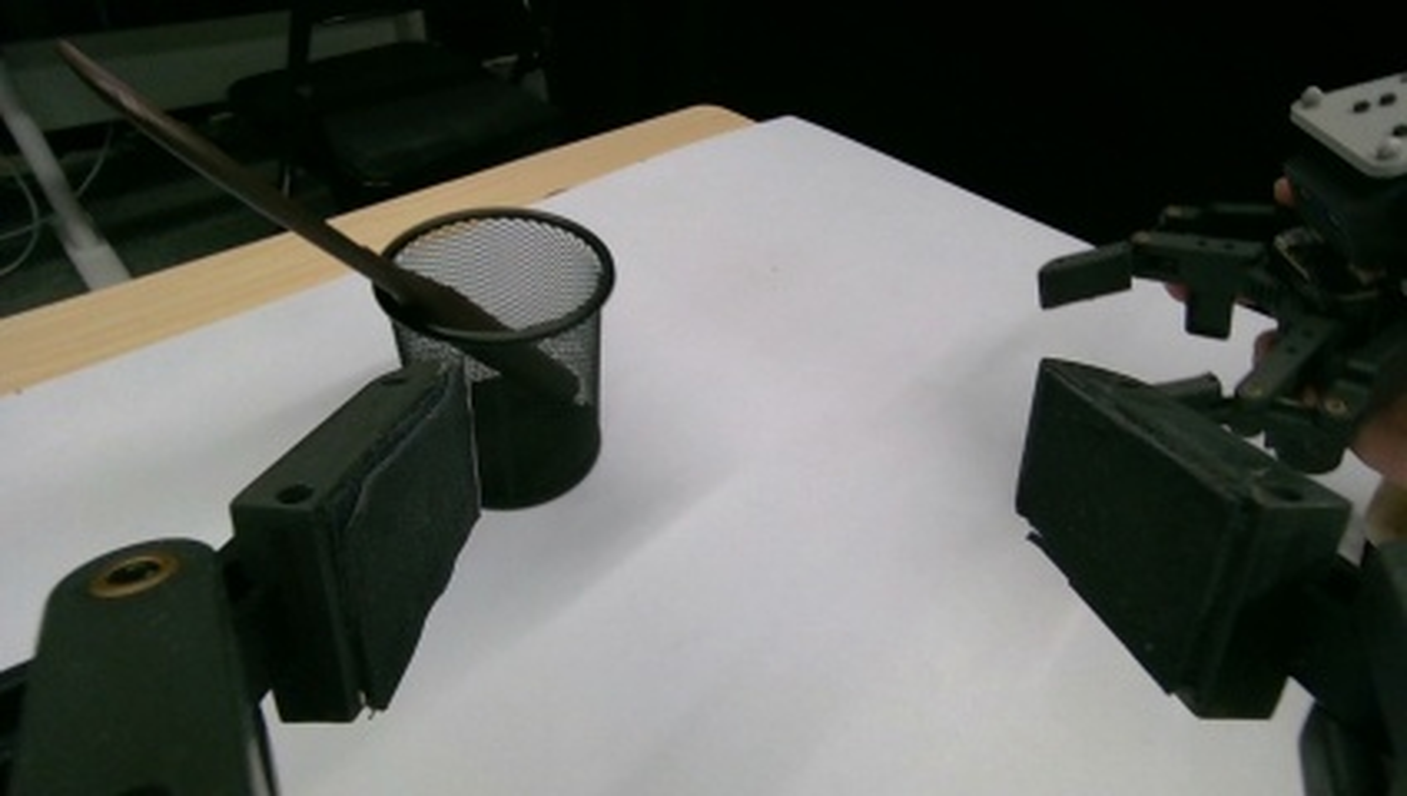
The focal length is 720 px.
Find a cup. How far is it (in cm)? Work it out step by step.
Pixel: (519, 257)
Edges: (494, 210), (494, 505)
Apparent span = 505 - 210 = 295 px
True span: about 12.6 cm
Distance = focal length * true span / apparent span = 720 * 12.6 / 295 = 30.8 cm
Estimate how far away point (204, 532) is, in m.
0.29
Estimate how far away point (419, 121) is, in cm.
105.6
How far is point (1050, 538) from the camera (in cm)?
9.6
